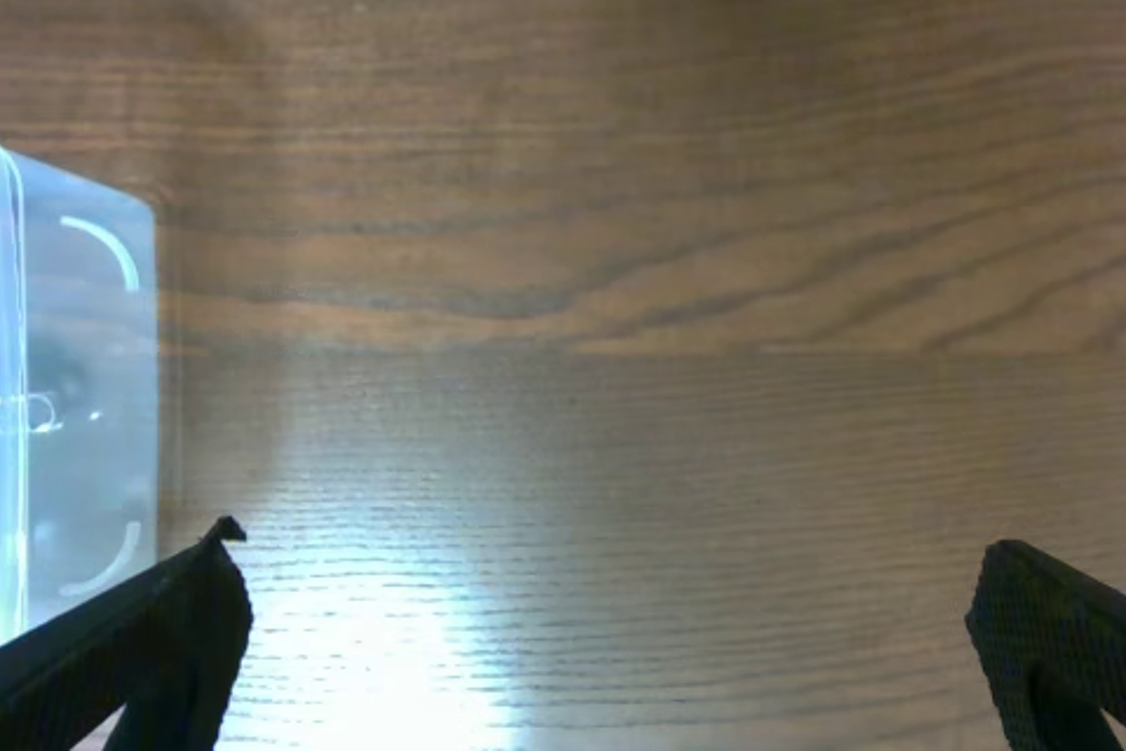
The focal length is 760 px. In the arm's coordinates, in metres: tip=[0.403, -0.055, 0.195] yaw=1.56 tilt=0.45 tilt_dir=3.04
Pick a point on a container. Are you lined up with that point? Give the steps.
Container: pixel (34, 559)
Going straight down, the gripper lands at: (582, 422)
Gap right in the image ~ -0.160 m
Gap up in the image ~ -0.033 m
Image right, in the arm's axes = (cos(yaw), sin(yaw)) = (cos(1.56), sin(1.56)) = (0.011, 1.000)
Image up, in the arm's axes = (-sin(yaw), cos(yaw)) = (-1.000, 0.011)
Move = gap right * image right + gap up * image up = -0.160 * (0.011, 1.000) + (-0.033) * (-1.000, 0.011) = (0.031, -0.160) m
Goal = tip + move = (0.403, -0.055) + (0.031, -0.160) = (0.434, -0.215) m
Distance to move = sqrt(0.031**2 + (-0.160)**2) = 0.163 m
Lined up (within 0.02 m)? 0.163 >= 0.02, so no
